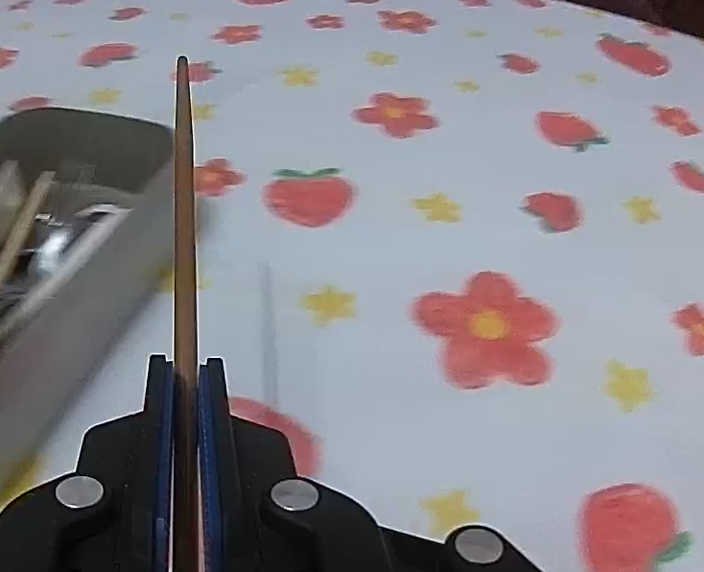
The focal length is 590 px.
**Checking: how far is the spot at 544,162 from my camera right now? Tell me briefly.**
Looks like 0.364m.

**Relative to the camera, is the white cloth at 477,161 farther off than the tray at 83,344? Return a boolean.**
true

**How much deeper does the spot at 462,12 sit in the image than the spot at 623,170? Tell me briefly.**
Around 0.168m deeper.

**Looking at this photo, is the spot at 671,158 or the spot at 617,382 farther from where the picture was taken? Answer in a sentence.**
The spot at 671,158 lies farther out.

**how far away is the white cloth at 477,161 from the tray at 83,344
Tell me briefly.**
Approximately 0.254m.

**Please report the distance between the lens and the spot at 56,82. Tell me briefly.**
Approximately 0.421m.

